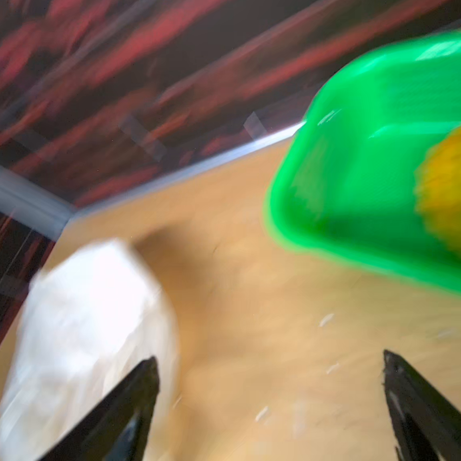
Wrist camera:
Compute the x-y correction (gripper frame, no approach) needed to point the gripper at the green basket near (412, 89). 176 mm to the right; 73 mm up
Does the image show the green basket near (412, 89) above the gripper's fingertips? yes
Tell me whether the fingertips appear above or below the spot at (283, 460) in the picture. above
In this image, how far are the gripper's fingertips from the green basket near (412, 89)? 358 mm
